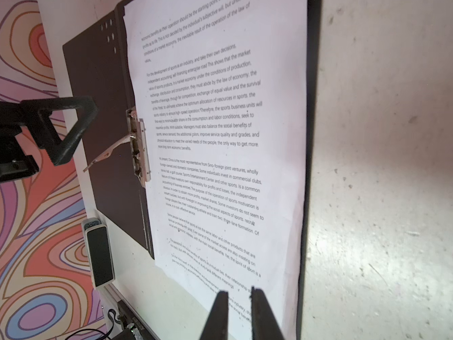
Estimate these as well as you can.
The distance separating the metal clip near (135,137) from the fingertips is 255 mm.
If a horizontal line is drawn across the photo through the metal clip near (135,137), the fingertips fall below it.
